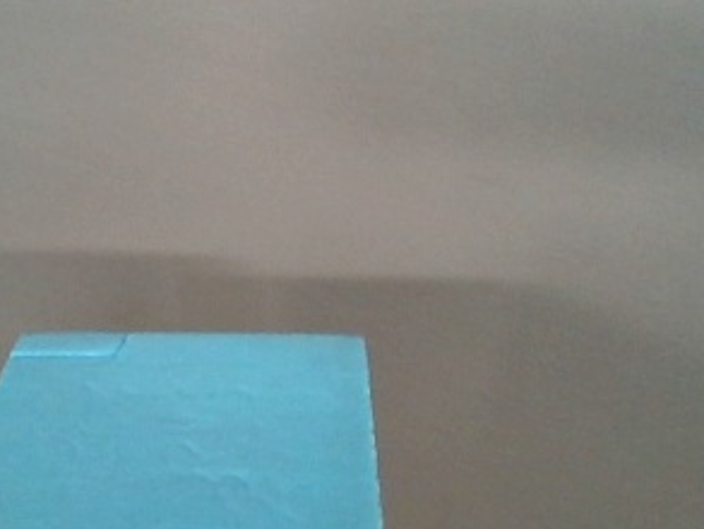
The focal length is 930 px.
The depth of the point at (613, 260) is 22.5 cm.
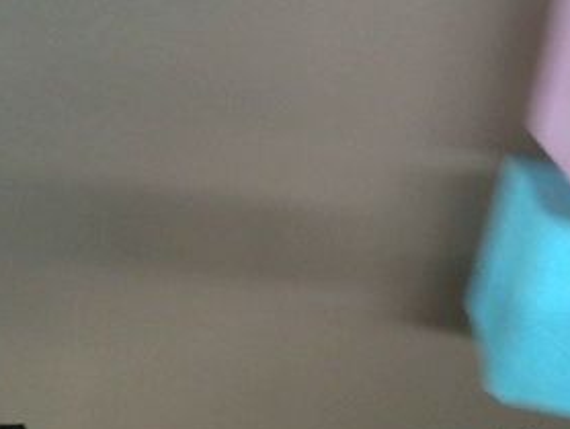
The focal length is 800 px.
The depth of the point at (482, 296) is 27.4 cm.
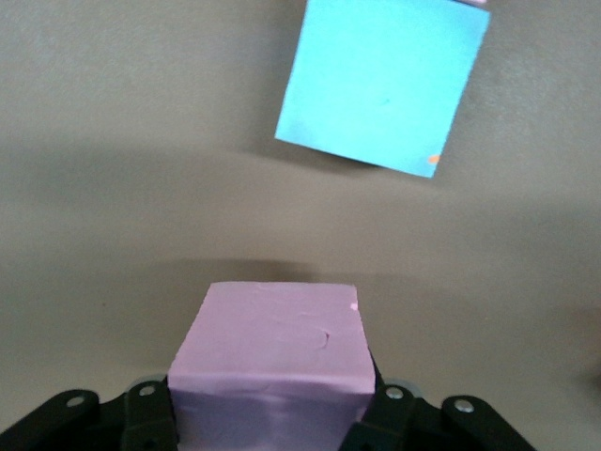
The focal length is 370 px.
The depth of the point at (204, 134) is 18.5 cm.
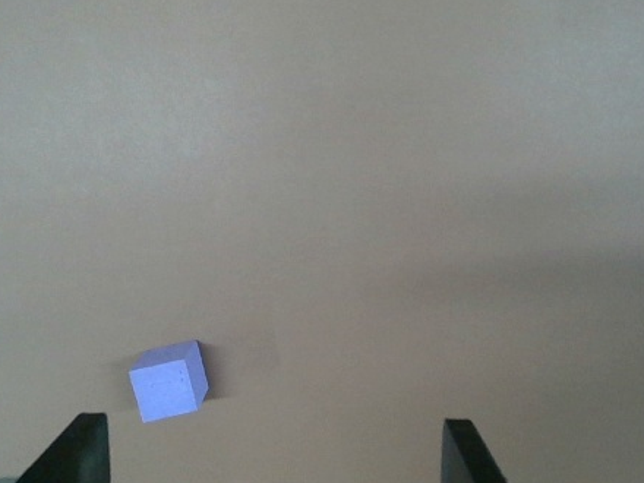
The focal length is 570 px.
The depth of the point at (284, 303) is 63.7 cm.
